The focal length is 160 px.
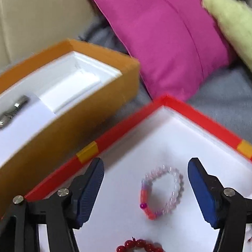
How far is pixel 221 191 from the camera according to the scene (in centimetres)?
7.1

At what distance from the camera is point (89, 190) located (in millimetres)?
87

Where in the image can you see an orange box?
(45, 146)

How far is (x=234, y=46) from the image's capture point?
24.8 cm

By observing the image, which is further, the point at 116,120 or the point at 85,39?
the point at 85,39

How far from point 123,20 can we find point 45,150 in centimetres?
24.7

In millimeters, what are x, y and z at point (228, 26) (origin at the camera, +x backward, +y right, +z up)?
(-226, 195, 196)

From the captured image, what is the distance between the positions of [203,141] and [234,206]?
0.15m

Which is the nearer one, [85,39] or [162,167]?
[162,167]

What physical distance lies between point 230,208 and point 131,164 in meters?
0.13

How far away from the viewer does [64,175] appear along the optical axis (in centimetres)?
15.7

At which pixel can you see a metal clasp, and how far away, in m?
[7, 119], 0.217 m

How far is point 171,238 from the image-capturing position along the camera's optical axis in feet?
0.41

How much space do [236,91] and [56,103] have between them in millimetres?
355

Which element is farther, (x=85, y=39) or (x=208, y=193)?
(x=85, y=39)

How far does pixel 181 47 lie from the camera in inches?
9.49

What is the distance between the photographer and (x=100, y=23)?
1.117 feet

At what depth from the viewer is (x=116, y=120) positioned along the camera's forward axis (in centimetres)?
23.2

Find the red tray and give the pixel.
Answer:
(200,117)

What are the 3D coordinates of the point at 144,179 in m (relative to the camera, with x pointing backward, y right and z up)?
(-0.168, 0.020, -0.058)
